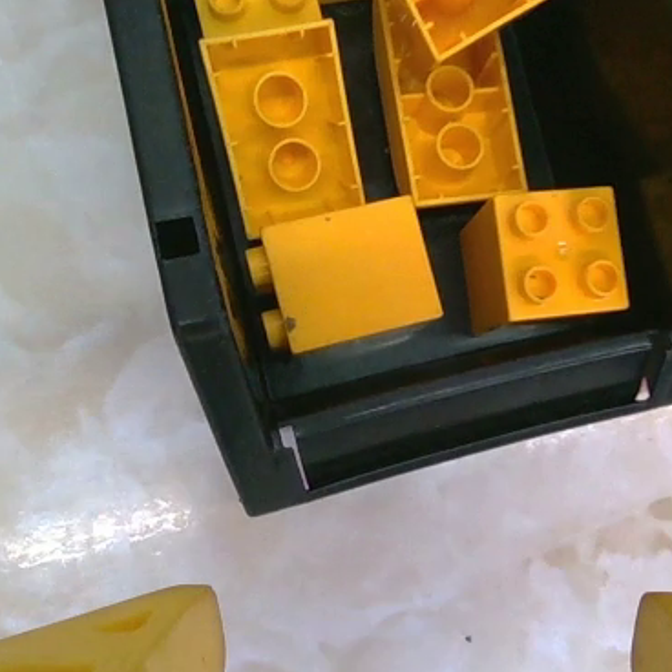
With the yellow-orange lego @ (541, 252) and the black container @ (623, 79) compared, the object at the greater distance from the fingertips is the black container.
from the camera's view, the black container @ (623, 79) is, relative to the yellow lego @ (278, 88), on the right.
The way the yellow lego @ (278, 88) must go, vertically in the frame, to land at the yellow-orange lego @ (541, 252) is down.
